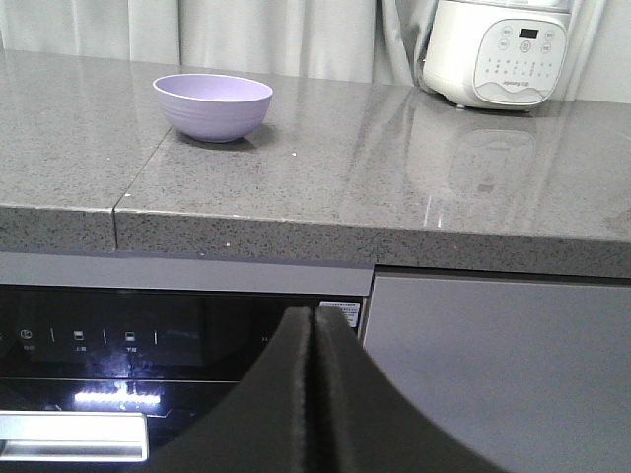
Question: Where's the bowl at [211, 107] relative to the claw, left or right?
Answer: Left.

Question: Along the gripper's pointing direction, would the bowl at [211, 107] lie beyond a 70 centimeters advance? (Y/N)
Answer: N.

